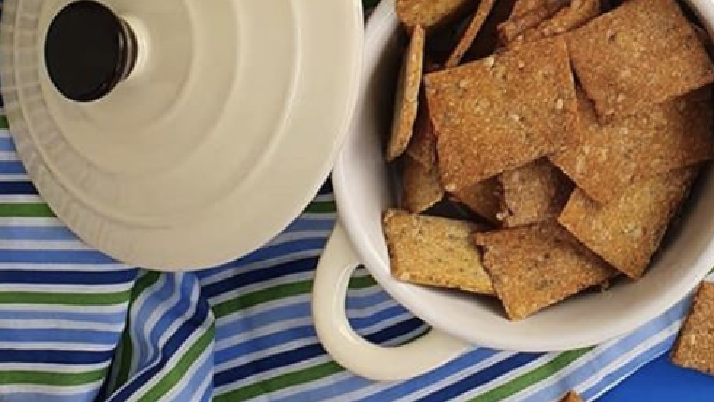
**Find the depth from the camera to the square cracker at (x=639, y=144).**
58.3 cm

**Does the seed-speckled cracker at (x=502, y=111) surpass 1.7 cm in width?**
yep

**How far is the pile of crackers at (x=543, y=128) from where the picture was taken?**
57.4 cm

